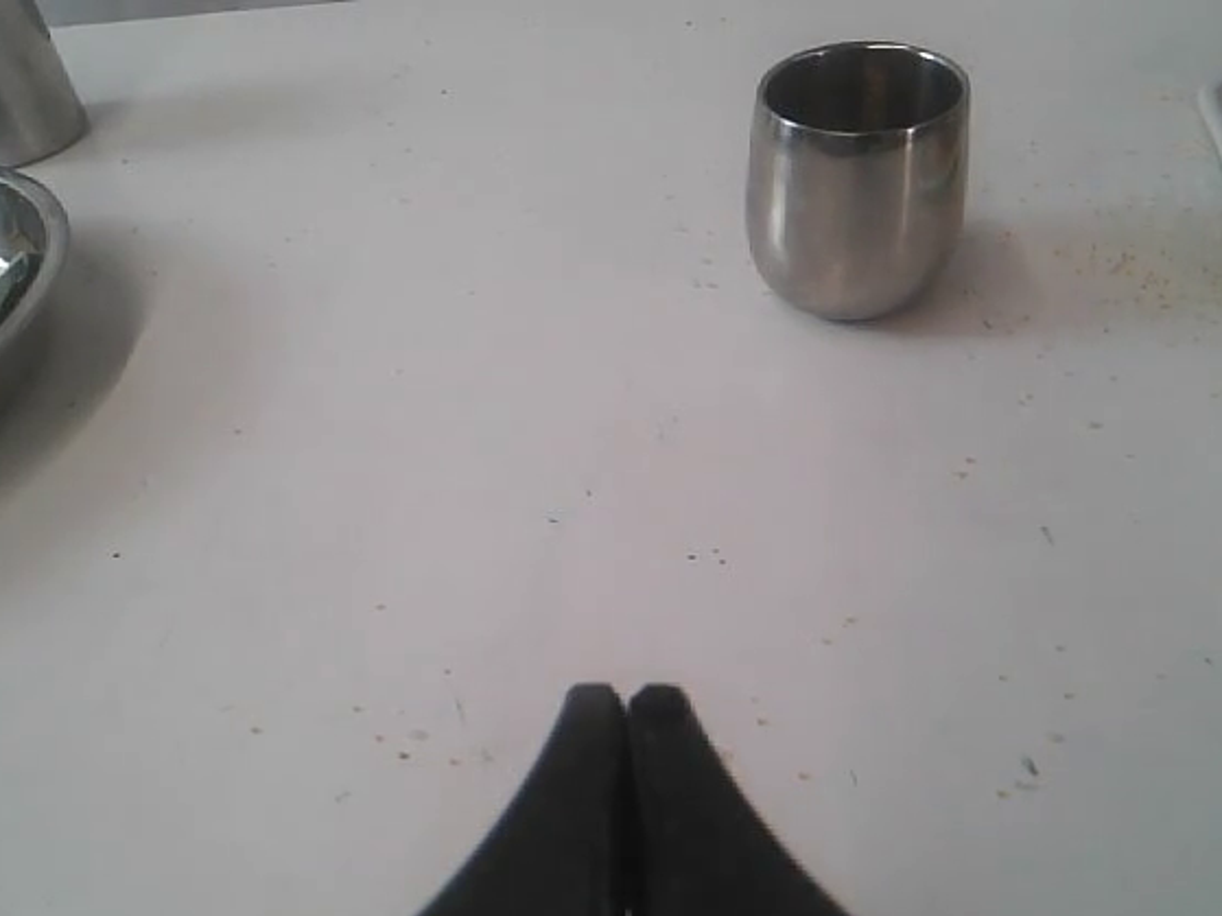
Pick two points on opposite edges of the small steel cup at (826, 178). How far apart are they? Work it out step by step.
Physical size ≈ 6.8 cm
Endpoints: (750, 172), (964, 189)
Size in pixels = √((964 − 750)² + (189 − 172)²) = 215 px
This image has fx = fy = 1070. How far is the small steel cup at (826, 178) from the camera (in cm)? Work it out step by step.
Depth = focal length × physical size / size in pixels = 1070 × 6.8 / 215 = 33.8 cm
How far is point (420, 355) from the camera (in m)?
0.39
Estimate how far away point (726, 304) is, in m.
0.40
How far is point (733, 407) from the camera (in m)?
0.35
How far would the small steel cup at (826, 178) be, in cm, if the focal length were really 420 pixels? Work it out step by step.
Depth = focal length × physical size / size in pixels = 420 × 6.8 / 215 = 13.3 cm
